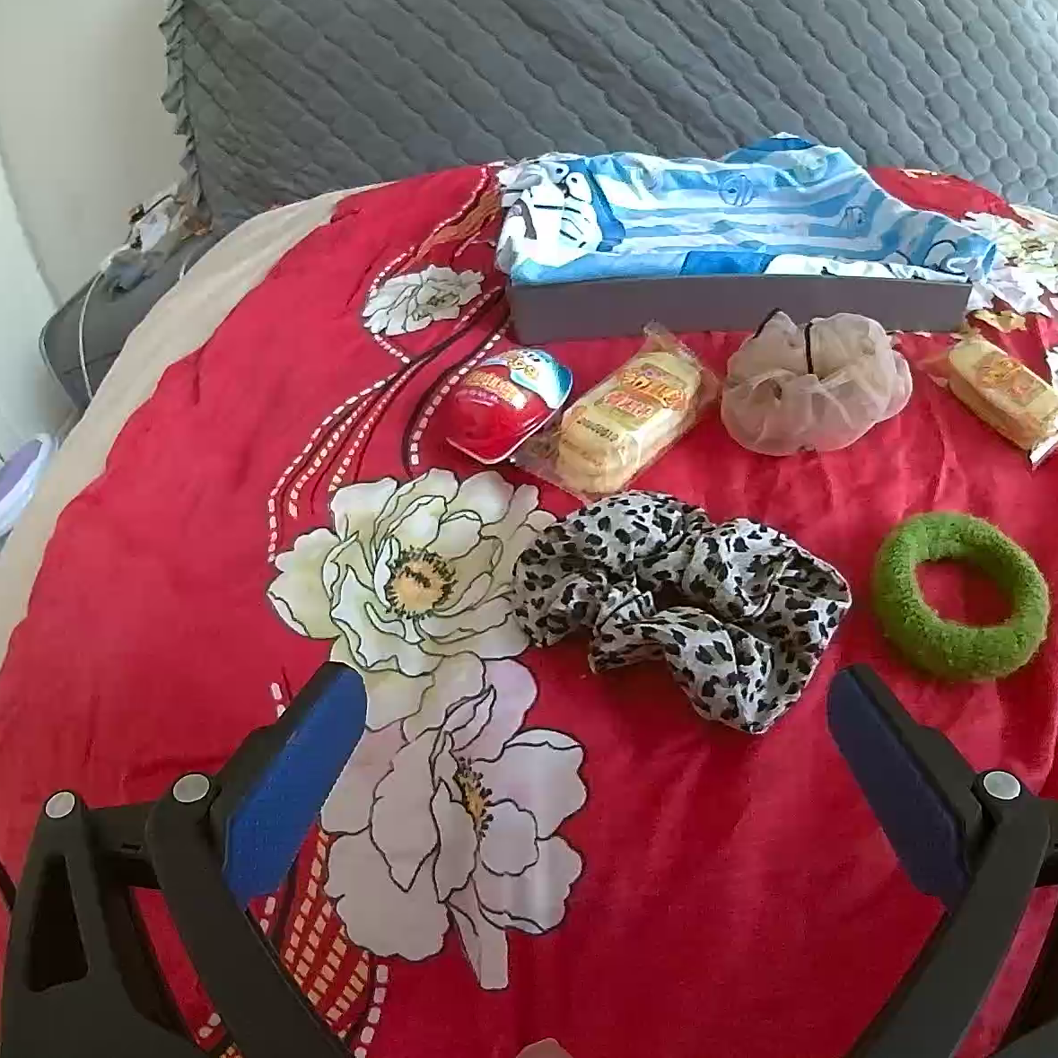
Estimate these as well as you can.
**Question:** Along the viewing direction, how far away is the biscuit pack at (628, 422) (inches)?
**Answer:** 9.0in

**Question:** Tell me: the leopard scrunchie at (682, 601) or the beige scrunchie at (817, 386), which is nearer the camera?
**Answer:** the leopard scrunchie

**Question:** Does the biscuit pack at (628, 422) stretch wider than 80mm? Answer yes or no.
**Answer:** no

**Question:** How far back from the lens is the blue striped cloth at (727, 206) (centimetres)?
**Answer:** 43.4cm

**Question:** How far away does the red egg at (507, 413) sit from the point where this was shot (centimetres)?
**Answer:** 23.3cm

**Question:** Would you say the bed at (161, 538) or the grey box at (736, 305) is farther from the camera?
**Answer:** the grey box

